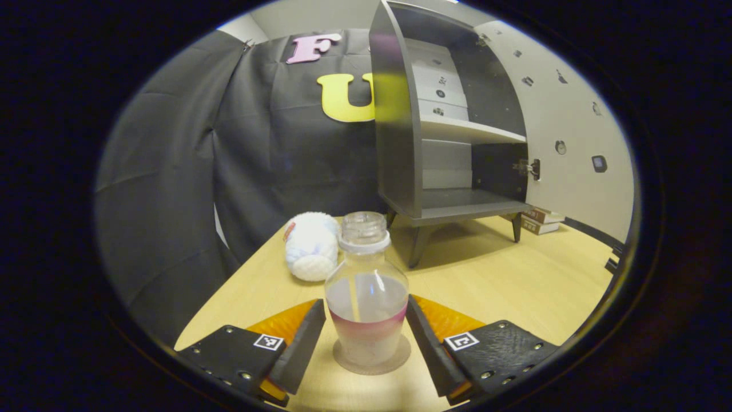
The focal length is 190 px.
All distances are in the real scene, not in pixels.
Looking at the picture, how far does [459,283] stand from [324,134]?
71.2 centimetres

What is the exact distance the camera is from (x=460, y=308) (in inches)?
8.92

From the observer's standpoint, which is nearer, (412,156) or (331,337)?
(331,337)

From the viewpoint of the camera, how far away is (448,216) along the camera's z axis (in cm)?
30.2

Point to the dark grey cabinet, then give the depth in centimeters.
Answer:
(400, 126), 32.2 centimeters

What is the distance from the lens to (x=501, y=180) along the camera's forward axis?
0.44 meters

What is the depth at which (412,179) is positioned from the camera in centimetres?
29.7

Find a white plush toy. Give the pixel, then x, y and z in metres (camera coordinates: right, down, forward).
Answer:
(310,246), at (-0.101, 0.078, 0.319)

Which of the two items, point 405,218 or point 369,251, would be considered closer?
point 369,251

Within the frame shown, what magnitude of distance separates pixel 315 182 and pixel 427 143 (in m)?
0.46

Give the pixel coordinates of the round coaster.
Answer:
(372, 368)

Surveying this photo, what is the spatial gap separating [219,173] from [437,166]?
0.90 metres

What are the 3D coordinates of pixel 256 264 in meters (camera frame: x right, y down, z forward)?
(-0.280, 0.161, 0.387)

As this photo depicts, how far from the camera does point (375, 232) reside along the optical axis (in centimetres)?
10.3

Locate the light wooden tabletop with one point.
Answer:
(514,286)

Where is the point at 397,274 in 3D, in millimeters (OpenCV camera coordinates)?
(21, 50, 115)

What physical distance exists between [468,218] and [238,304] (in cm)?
48.1

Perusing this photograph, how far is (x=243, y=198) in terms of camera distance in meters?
0.68

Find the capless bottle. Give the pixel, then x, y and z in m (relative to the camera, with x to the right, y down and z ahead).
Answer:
[366, 297], at (0.000, 0.064, 0.103)

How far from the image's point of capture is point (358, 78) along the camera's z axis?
61.3 centimetres

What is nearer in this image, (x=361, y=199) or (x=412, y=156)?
(x=412, y=156)

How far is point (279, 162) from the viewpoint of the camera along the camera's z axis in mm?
665
